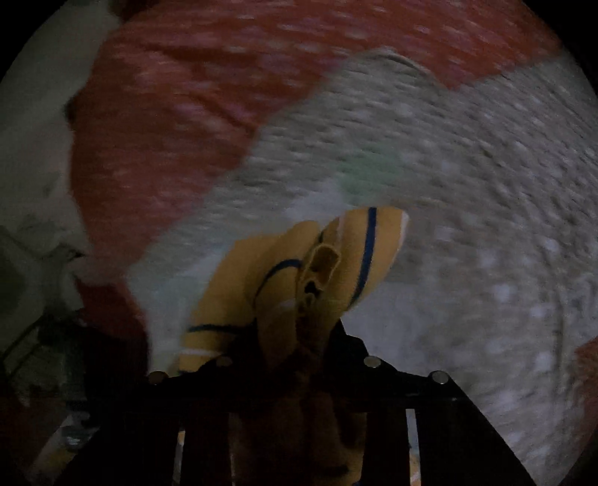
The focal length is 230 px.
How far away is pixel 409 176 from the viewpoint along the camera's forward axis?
0.173 meters

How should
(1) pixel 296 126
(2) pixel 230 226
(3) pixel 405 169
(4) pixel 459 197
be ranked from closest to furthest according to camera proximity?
(4) pixel 459 197 → (3) pixel 405 169 → (1) pixel 296 126 → (2) pixel 230 226

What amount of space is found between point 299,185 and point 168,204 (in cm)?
25.3

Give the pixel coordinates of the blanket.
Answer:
(486, 194)

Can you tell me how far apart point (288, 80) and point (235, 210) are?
201 millimetres

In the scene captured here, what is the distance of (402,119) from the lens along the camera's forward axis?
0.186 m

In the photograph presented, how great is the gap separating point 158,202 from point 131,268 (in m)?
0.263

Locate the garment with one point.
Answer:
[336,269]

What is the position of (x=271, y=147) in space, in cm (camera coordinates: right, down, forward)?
(-3.2, -13.8, 27.2)

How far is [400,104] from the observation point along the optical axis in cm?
18.3

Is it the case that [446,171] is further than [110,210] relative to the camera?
No

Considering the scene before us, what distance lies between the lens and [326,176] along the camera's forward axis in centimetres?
24.8

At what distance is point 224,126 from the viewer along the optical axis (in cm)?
26.4

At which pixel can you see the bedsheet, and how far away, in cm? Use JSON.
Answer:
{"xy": [169, 123], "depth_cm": 25.0}

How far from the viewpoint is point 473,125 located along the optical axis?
130 mm

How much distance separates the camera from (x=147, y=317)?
20.70 inches

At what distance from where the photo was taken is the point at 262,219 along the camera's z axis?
0.293 meters

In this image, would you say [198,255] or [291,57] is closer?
[291,57]

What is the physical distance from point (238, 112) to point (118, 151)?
0.682ft

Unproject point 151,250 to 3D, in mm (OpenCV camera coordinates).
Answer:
(-325, -12, 445)
